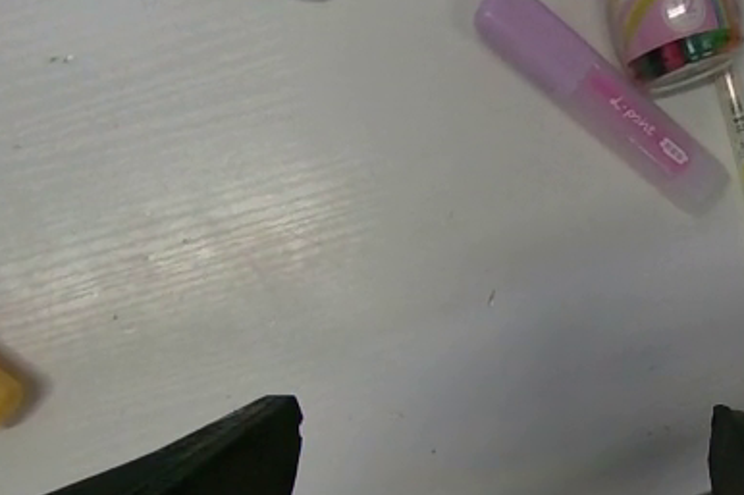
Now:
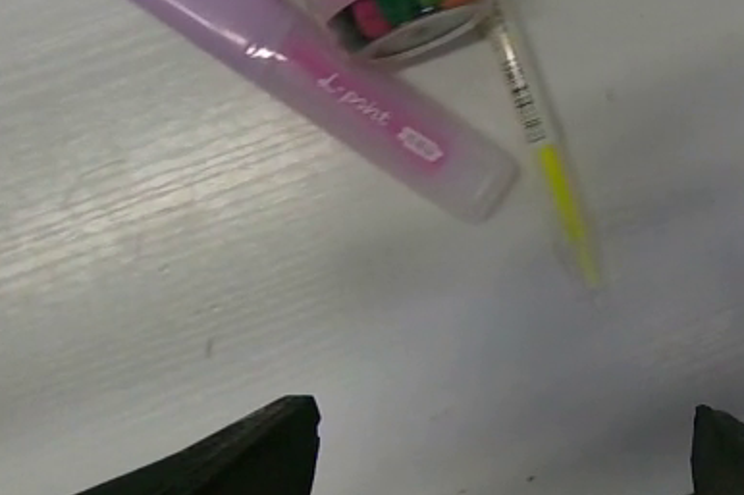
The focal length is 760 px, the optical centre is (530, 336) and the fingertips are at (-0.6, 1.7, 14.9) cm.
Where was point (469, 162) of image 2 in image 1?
[702, 168]
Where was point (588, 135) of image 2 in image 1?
out of view
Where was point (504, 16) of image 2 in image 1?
[728, 67]
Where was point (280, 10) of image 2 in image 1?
[588, 52]
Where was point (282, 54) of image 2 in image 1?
[585, 83]
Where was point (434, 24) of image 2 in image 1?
[702, 65]
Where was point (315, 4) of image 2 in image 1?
[624, 48]
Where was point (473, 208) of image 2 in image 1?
[697, 205]
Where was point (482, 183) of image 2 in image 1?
[705, 186]
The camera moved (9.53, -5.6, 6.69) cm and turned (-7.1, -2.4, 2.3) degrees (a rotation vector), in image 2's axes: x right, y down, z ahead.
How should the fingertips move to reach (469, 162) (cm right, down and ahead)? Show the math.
In image 1: (702, 168)
Lens distortion: small
With the camera's turn undone = (702, 168) rotated by (7.1, 2.4, -2.3) degrees = (734, 56)
Disparity in x = 734 - 469 = 265 px
Pixels from centre = 734 - 530 = 204 px
Depth = (focal length * move right - pixels from centre * move ahead) / disparity = (760 * 9.53 - 204 * 6.69) / 265 = (7242.8 - 1364.76) / 265 = 5878.04 / 265 = 22.2 cm
Right of the camera = (x - centre x) * depth / focal length = (469 - 530) * 22.2 / 760 = -1.8 cm
Down from the camera = (y - centre y) * depth / focal length = (162 - 336) * 22.2 / 760 = -5.1 cm
Offset = (right, down, depth) - fingertips = (-1.8, -5.1, 22.2) - (-0.6, 1.7, 14.9) = (-1.2, -6.8, 7.3) cm
Would closing now pinch that exact spot? no
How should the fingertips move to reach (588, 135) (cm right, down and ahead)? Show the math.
In image 1: out of view, so can't triangulate
Estimated depth ~ 23.4 cm
Right of the camera = (x - centre x) * depth / focal length = (588 - 530) * 23.4 / 760 = 1.8 cm
Down from the camera = (y - centre y) * depth / focal length = (135 - 336) * 23.4 / 760 = -6.2 cm
Offset = (right, down, depth) - fingertips = (1.8, -6.2, 23.4) - (-0.6, 1.7, 14.9) = (2.4, -7.9, 8.5) cm
Would closing now pinch that exact spot? no
